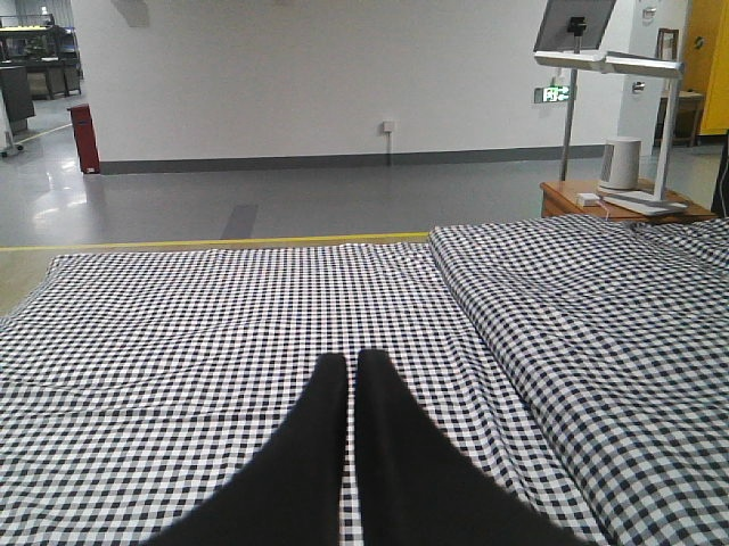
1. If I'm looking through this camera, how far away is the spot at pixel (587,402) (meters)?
From the lens, the spot at pixel (587,402) is about 0.75 metres away.
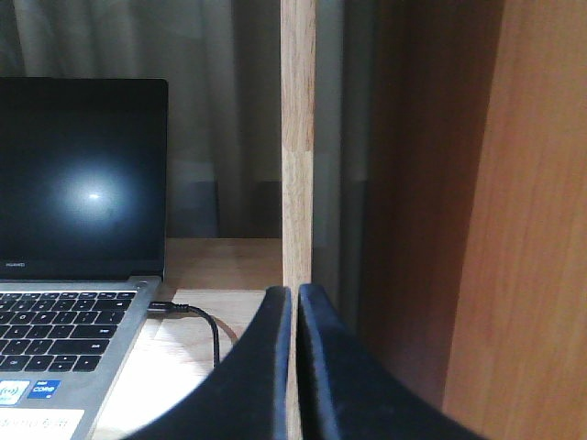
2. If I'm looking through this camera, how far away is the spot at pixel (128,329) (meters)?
From the lens, the spot at pixel (128,329) is about 0.40 metres away.
